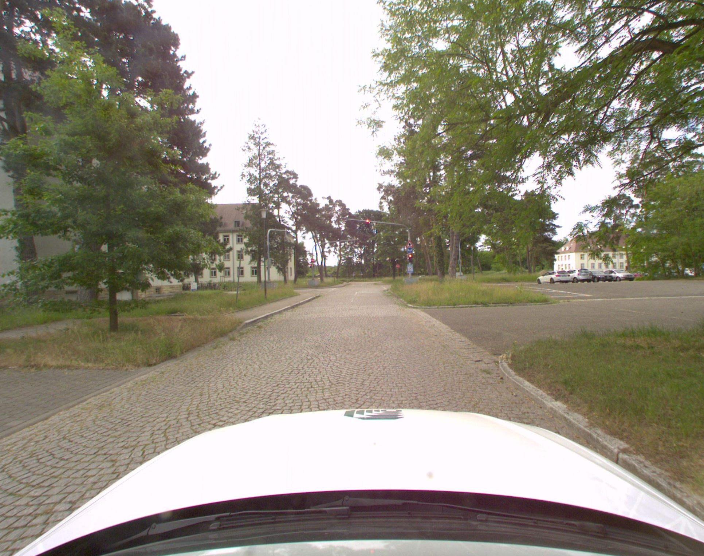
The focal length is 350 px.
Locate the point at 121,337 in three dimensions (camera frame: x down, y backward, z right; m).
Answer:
(1.45, -9.06, -5.68)

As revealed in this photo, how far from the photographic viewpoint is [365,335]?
29.5 ft

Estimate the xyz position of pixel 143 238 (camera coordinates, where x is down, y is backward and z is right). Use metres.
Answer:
(-0.95, -8.83, -5.04)

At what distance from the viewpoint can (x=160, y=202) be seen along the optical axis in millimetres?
10055

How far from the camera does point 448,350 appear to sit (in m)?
7.17

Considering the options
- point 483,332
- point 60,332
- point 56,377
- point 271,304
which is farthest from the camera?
point 271,304

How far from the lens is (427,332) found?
9382mm

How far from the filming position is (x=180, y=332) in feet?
27.4

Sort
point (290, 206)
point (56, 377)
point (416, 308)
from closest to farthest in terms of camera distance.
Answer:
point (56, 377) < point (416, 308) < point (290, 206)

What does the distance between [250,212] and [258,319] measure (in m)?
39.5

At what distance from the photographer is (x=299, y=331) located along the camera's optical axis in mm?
9849

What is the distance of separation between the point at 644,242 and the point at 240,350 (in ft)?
26.7

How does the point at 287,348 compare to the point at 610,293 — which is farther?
the point at 610,293

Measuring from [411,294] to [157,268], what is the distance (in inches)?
548

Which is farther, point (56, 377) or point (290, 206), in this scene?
point (290, 206)

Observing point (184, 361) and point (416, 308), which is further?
point (416, 308)

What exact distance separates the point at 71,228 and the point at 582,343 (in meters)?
12.7

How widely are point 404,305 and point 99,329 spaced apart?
12.8 meters

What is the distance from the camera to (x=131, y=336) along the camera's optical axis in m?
9.10

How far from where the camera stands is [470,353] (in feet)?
22.6

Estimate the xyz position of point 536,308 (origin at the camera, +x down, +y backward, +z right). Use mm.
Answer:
(1193, -13643, 7319)

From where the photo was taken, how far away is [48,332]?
1027cm

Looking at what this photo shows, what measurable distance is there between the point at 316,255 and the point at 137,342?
5269cm
